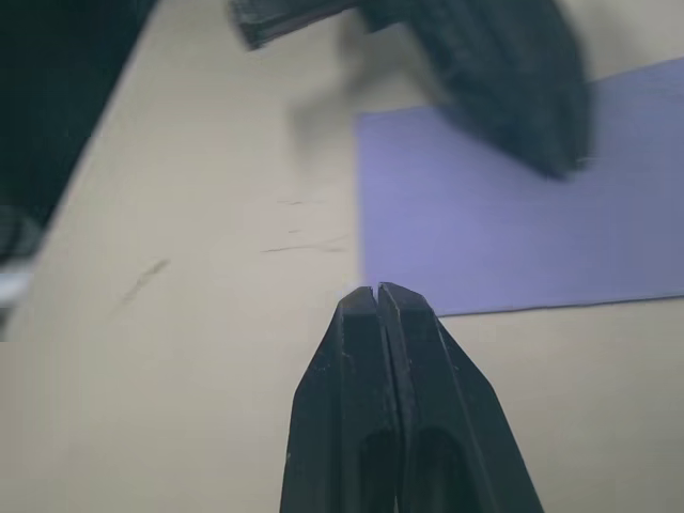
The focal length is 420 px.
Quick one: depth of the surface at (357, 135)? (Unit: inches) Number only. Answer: 5.8
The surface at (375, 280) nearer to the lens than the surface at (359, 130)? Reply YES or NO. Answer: YES
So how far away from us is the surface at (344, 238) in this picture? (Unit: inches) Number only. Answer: 5.1
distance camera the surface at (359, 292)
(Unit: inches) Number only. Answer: 3.9
